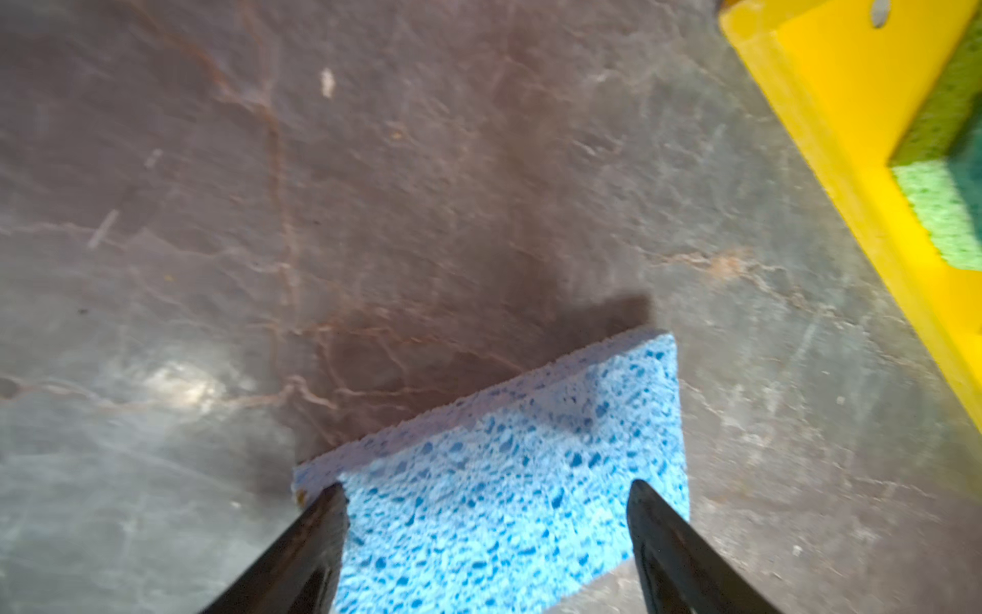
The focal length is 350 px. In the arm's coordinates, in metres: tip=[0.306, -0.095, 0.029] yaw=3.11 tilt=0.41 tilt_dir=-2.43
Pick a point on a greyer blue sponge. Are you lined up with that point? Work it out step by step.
Greyer blue sponge: pixel (489, 489)
Spot straight below the gripper: (478, 491)
Error right in the image ≈ 0.003 m
Error up in the image ≈ 0.000 m
Image right, in the arm's axes = (cos(yaw), sin(yaw)) = (cos(3.11), sin(3.11)) = (-1.000, 0.032)
Image up, in the arm's axes = (-sin(yaw), cos(yaw)) = (-0.032, -1.000)
Move = error right × image right + error up × image up = 0.003 × (-1.000, 0.032) + 0.000 × (-0.032, -1.000) = (-0.003, 0.000) m
Goal = tip + move = (0.306, -0.095) + (-0.003, 0.000) = (0.303, -0.095) m
Length of the move = √((-0.003)² + 0.000²) = 0.003 m
Lined up (within 0.02 m)? 0.003 < 0.02, so yes
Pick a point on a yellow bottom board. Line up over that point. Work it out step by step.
Yellow bottom board: pixel (844, 75)
Spot straight below the gripper: (478, 491)
Error right in the image ≈ 0.127 m
Error up in the image ≈ 0.116 m
Image right, in the arm's axes = (cos(yaw), sin(yaw)) = (cos(3.11), sin(3.11)) = (-1.000, 0.032)
Image up, in the arm's axes = (-sin(yaw), cos(yaw)) = (-0.032, -1.000)
Move = error right × image right + error up × image up = 0.127 × (-1.000, 0.032) + 0.116 × (-0.032, -1.000) = (-0.131, -0.112) m
Goal = tip + move = (0.306, -0.095) + (-0.131, -0.112) = (0.175, -0.207) m
Length of the move = √((-0.131)² + (-0.112)²) = 0.172 m
Lined up before moving (within 0.02 m)? 0.172 ≥ 0.02, so no
